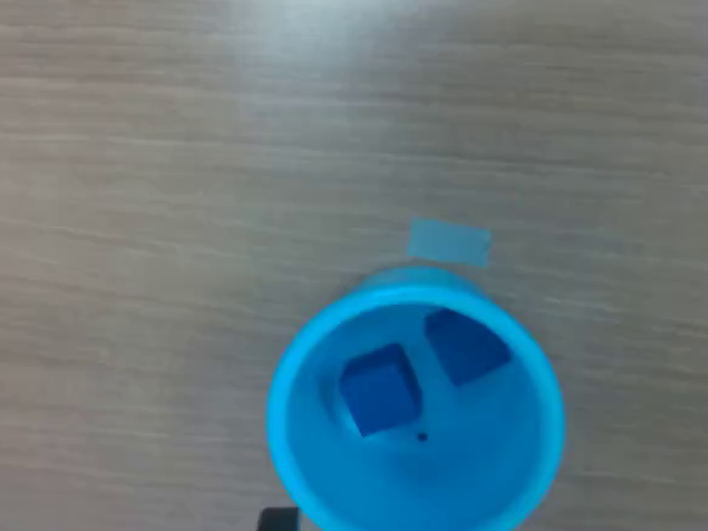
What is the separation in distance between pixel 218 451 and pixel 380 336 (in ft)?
0.311

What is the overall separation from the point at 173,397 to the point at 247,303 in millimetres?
57

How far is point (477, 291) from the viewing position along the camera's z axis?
27.4 cm

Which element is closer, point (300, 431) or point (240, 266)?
point (300, 431)

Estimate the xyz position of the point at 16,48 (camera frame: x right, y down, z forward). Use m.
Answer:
(-0.138, -0.089, 0.309)

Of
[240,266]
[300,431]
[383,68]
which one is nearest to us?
[300,431]

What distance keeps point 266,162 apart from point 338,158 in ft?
0.099

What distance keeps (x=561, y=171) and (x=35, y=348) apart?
0.789 ft

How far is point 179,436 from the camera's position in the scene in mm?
340

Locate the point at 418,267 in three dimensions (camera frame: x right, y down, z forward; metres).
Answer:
(0.027, 0.001, 0.310)

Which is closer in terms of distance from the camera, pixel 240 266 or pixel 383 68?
pixel 383 68

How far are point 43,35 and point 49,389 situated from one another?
0.504 feet

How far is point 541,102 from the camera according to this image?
0.293 m

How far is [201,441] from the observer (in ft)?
1.115

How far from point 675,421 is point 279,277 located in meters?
0.178

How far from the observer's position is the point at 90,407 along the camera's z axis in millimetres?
341

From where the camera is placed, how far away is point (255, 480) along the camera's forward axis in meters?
0.342

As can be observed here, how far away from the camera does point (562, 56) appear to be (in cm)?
28.9

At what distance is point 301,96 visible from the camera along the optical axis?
302 millimetres

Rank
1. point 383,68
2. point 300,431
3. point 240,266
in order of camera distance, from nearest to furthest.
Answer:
point 300,431, point 383,68, point 240,266

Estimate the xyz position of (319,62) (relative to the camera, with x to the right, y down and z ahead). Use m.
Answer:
(-0.014, -0.081, 0.298)

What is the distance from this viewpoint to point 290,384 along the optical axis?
0.251 meters
